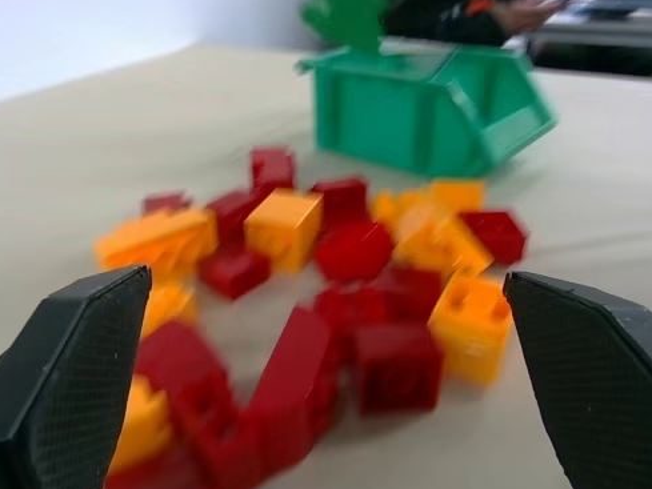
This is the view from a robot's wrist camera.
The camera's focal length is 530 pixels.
camera depth of the spot at column 427, row 424 ... 19.9 centimeters
farther of the spot at column 380, row 383 and the spot at column 392, row 321 ... The spot at column 392, row 321
measured depth of the spot at column 499, row 149 ... 37.8 centimeters
the spot at column 48, row 452 distance from lens ... 5.8 centimeters
Euclidean the spot at column 380, row 383–the spot at column 48, row 452 ... 14.9 centimeters
